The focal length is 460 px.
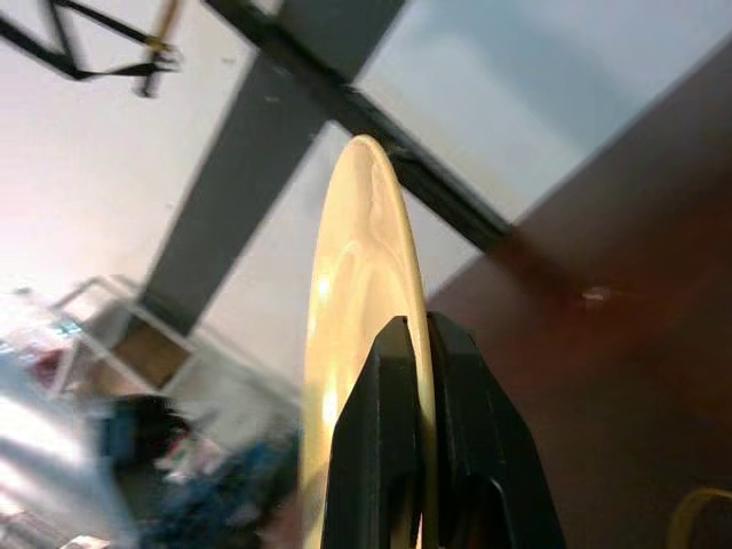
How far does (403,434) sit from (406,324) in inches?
1.15

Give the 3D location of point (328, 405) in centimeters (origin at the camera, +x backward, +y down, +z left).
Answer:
(-22.1, 6.6, 1.8)

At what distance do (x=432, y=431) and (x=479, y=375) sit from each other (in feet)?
0.043

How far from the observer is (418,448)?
0.069 metres

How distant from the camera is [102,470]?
0.226 metres

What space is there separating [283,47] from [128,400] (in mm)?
569

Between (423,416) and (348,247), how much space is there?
0.450 ft

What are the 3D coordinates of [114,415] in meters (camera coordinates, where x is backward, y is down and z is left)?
(-0.239, 0.077, 0.131)

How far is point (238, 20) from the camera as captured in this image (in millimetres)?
641

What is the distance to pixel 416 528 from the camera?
0.220 ft

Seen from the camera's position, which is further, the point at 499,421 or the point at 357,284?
the point at 357,284

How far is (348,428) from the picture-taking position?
2.83 inches

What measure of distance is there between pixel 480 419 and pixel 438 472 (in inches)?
0.42

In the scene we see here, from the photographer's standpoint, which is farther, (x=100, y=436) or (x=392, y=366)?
(x=100, y=436)

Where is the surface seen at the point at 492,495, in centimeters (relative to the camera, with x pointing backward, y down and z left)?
(-6.3, 3.2, -1.7)

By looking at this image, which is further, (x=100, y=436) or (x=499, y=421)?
(x=100, y=436)

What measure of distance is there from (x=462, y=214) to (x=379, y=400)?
654 millimetres

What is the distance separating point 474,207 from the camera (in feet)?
2.317

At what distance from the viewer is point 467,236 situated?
2.357ft

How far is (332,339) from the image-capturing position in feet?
0.732

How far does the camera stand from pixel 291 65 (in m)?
0.679
